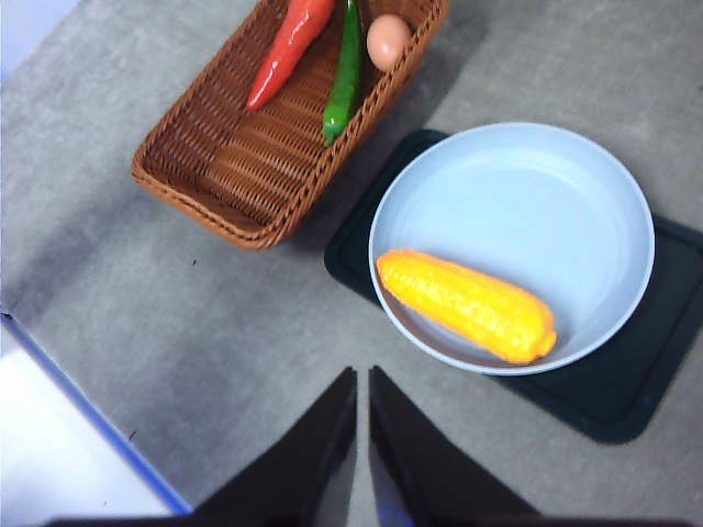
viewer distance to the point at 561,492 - 31.5 cm
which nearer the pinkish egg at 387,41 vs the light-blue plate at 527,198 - The light-blue plate
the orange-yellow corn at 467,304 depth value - 33.2 cm
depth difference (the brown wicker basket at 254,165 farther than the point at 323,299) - 6.6 cm
